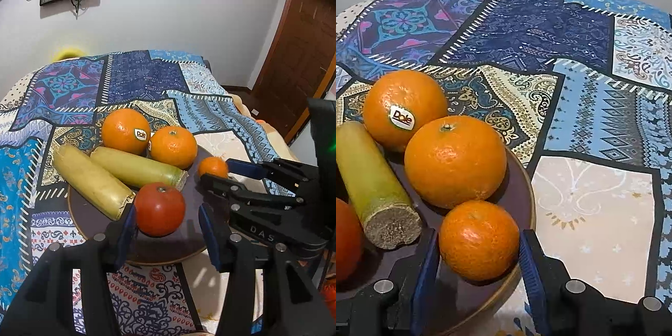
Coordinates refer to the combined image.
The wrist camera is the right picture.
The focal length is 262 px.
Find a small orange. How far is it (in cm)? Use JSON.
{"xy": [478, 240], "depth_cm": 10.8}
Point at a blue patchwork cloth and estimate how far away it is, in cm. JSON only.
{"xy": [568, 34], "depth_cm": 28.4}
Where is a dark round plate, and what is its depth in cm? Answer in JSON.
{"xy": [518, 191], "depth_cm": 15.9}
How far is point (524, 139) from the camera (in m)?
0.21
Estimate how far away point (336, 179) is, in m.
0.17
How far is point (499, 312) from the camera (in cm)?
12.3
